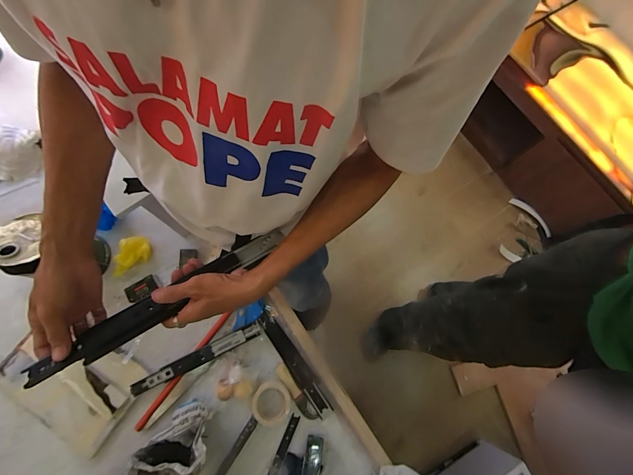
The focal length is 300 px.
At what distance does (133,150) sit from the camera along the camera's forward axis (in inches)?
12.76

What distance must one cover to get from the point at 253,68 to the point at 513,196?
160.2 centimetres

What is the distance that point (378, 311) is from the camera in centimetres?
133.2

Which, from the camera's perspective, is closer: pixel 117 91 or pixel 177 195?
pixel 117 91

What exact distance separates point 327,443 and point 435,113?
92.7cm

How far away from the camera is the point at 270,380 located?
863 mm

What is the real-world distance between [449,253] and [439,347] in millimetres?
652

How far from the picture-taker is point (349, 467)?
85.5 cm

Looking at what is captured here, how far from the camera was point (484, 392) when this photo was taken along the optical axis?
1.253 metres

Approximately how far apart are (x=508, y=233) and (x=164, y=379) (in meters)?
1.502

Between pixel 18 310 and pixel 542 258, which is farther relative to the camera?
pixel 18 310

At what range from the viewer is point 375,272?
137.3 cm

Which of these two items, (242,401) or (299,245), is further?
(242,401)

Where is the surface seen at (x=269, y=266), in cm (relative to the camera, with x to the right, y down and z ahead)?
(-5.8, 3.6, 37.6)

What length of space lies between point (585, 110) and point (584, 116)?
0.070ft

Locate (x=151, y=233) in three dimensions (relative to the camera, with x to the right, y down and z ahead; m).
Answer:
(-0.508, -0.013, 0.930)

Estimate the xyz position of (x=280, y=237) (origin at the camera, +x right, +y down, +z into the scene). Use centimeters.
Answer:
(-5.6, 0.0, 47.5)

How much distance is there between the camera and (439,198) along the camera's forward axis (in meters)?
1.411

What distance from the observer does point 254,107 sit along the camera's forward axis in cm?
20.7

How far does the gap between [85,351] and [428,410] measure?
1.284 m

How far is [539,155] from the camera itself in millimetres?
1228

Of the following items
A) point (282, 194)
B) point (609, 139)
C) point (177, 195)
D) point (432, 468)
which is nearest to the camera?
point (282, 194)

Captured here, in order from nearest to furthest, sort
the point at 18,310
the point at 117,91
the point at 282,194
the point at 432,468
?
the point at 117,91
the point at 282,194
the point at 18,310
the point at 432,468
